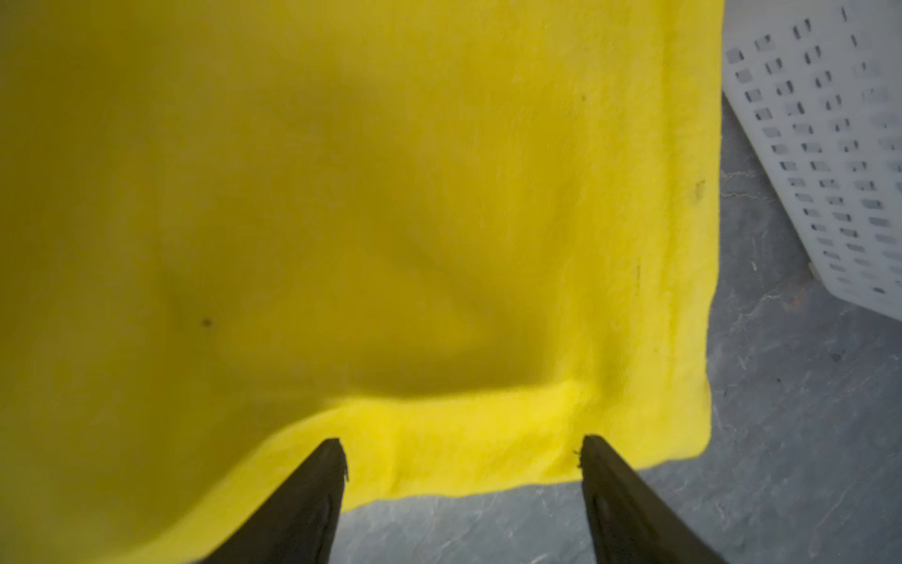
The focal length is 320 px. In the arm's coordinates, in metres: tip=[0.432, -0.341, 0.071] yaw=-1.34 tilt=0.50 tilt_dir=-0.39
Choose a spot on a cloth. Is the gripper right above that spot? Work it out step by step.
Cloth: pixel (437, 316)
Spot straight below the gripper: (429, 406)
Gap right in the picture ~ 0.003 m
Gap up in the picture ~ 0.034 m
Picture right, in the arm's axes = (cos(yaw), sin(yaw)) = (cos(-1.34), sin(-1.34)) = (0.229, -0.973)
Picture up, in the arm's axes = (-sin(yaw), cos(yaw)) = (0.973, 0.229)
Move = gap right * picture right + gap up * picture up = 0.003 * (0.229, -0.973) + 0.034 * (0.973, 0.229) = (0.034, 0.005) m
Goal = tip + move = (0.432, -0.341) + (0.034, 0.005) = (0.466, -0.336) m
Length of the move = sqrt(0.034**2 + 0.005**2) = 0.034 m
Lined up (within 0.02 m)? 0.034 >= 0.02, so no
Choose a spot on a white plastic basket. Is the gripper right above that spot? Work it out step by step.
White plastic basket: pixel (812, 55)
Spot straight below the gripper: (429, 406)
Gap right in the picture ~ 0.137 m
Gap up in the picture ~ 0.126 m
Picture right, in the arm's axes = (cos(yaw), sin(yaw)) = (cos(-1.34), sin(-1.34)) = (0.229, -0.973)
Picture up, in the arm's axes = (-sin(yaw), cos(yaw)) = (0.973, 0.229)
Move = gap right * picture right + gap up * picture up = 0.137 * (0.229, -0.973) + 0.126 * (0.973, 0.229) = (0.154, -0.104) m
Goal = tip + move = (0.432, -0.341) + (0.154, -0.104) = (0.586, -0.445) m
Length of the move = sqrt(0.154**2 + (-0.104)**2) = 0.186 m
Lined up (within 0.02 m)? 0.186 >= 0.02, so no
